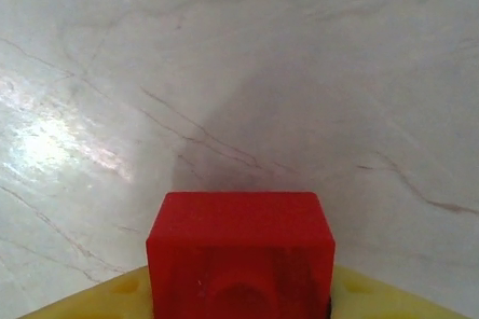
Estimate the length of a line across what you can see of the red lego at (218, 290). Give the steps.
True span ≈ 3.0 cm
Edge pixels: (152, 290), (329, 290)
Apparent span = 329 − 152 = 177 px
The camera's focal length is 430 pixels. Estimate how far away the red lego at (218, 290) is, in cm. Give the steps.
Depth = focal length × true span ÷ apparent span = 430 × 3.0 ÷ 177 = 7.3 cm
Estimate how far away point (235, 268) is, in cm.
7.0
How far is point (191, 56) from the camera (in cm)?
9.0
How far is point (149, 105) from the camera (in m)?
0.093
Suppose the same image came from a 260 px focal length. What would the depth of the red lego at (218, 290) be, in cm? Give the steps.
Depth = focal length × true span ÷ apparent span = 260 × 3.0 ÷ 177 = 4.4 cm
